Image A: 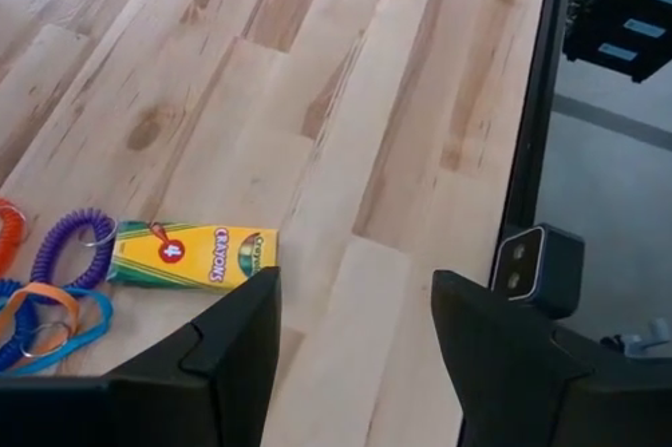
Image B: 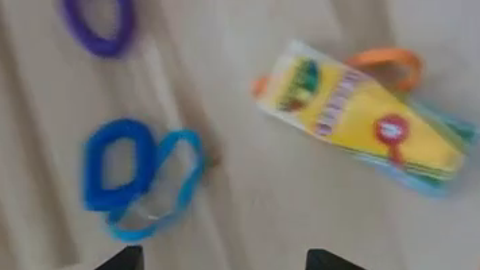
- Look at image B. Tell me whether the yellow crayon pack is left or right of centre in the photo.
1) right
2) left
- 1)
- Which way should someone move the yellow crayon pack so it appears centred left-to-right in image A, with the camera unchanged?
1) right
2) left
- 1)
